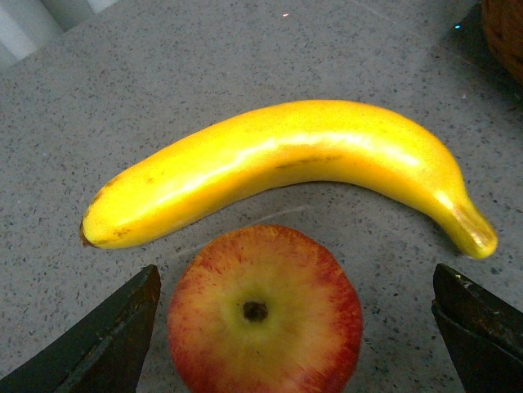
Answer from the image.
Prompt: Is the brown wicker basket near x=502, y=15 farther left than the robot hand?
Response: No

Prompt: What lateral direction should the gripper take to approach the yellow banana?
Response: Right

Prompt: The apple is the destination. Which way should the brown wicker basket near x=502, y=15 be pushed: left or right?
Response: Left

Prompt: Which way in the image, up or down, should the robot move the yellow banana to put it at the brown wicker basket near x=502, y=15?
Response: Up

Prompt: The apple is staying where it is; to get the yellow banana there, must it go farther from the camera or closer to it?
Response: Closer

Prompt: depth check: moving the brown wicker basket near x=502, y=15 to the apple, does it go closer to the camera or farther from it?
Response: Closer

